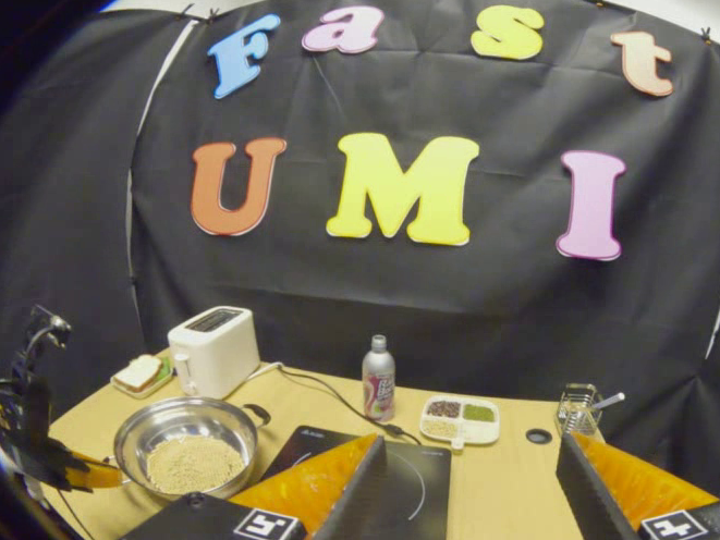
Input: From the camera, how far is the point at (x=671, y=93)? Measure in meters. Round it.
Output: 0.58 meters
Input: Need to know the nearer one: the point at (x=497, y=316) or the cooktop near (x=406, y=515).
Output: The cooktop near (x=406, y=515)
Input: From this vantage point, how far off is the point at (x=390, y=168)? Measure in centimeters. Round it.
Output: 88 centimeters
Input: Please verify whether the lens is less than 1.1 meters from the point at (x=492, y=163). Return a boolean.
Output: True
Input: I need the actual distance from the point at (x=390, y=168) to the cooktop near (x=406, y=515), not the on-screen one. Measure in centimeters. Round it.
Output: 84 centimeters
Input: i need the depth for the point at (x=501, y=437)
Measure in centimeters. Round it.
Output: 58 centimeters
